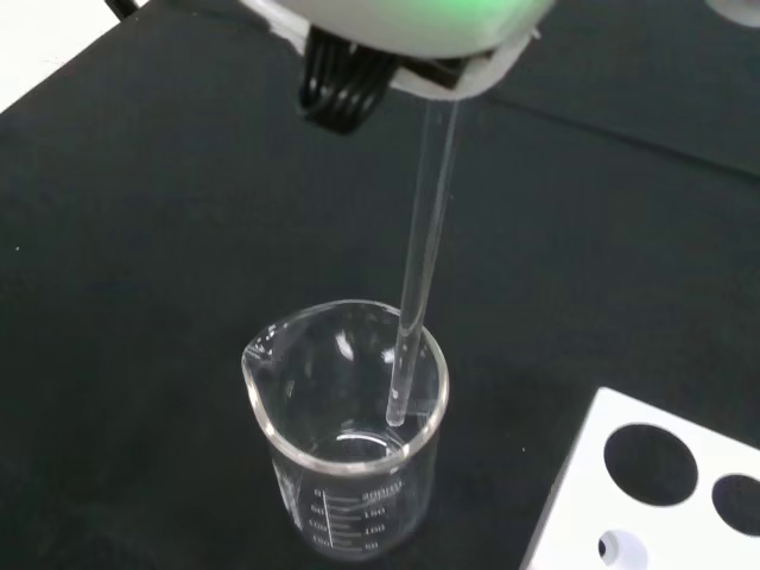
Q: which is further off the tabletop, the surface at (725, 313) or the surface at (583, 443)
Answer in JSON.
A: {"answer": "surface at (583, 443)"}
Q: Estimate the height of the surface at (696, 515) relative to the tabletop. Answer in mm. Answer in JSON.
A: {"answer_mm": 85}
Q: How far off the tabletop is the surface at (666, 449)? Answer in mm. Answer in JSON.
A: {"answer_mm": 81}
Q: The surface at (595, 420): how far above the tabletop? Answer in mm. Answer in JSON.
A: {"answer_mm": 84}
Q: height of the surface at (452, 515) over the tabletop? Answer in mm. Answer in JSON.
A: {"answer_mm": 0}
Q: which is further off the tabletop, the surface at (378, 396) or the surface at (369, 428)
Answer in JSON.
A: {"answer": "surface at (378, 396)"}
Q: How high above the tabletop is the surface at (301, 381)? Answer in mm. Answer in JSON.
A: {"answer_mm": 72}
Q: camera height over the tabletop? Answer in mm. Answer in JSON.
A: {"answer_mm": 312}
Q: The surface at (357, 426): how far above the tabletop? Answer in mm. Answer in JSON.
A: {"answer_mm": 23}
